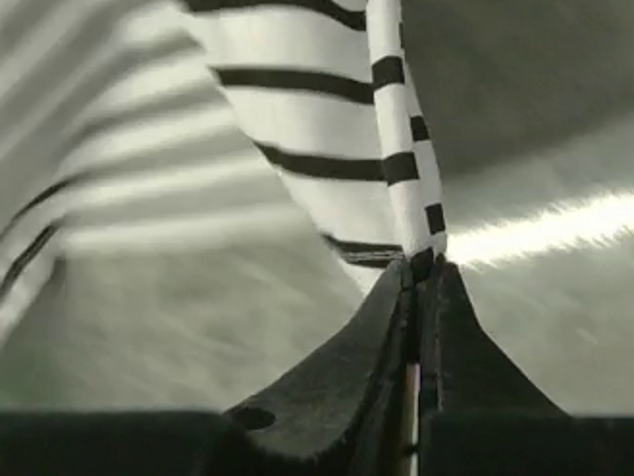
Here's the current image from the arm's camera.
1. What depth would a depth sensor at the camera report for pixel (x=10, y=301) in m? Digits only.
0.365
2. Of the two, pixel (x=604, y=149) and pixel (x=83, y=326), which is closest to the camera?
pixel (x=604, y=149)
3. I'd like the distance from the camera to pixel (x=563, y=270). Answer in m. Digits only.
0.216
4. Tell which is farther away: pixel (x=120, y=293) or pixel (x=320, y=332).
pixel (x=120, y=293)
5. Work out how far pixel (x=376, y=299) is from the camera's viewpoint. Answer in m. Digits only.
0.121
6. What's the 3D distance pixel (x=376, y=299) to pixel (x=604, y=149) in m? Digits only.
0.104
